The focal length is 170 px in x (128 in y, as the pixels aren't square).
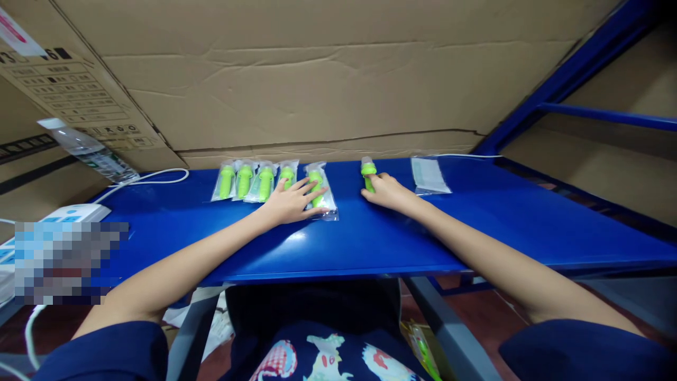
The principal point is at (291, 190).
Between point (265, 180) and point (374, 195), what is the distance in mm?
253

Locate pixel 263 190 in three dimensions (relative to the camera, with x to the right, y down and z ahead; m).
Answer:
(-0.065, -0.001, 0.392)

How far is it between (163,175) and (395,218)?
62.7 cm

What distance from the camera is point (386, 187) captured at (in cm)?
30.9

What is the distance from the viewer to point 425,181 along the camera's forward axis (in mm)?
410

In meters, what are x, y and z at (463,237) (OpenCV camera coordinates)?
(0.242, 0.085, 0.236)

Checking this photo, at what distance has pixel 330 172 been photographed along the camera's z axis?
0.428 meters

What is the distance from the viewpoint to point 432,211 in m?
0.259

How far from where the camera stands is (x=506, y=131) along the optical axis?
43.8 centimetres

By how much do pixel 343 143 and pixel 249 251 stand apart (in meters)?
0.428

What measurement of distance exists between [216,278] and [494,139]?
0.791 metres

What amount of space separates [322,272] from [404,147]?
509mm

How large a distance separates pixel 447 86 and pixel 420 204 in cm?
37.8

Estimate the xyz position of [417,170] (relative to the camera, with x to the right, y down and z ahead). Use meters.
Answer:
(0.337, -0.072, 0.449)

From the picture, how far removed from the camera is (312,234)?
0.308 m

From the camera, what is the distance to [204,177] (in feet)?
1.740

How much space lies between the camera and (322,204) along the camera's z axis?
34.8cm

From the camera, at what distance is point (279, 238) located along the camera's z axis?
0.304m
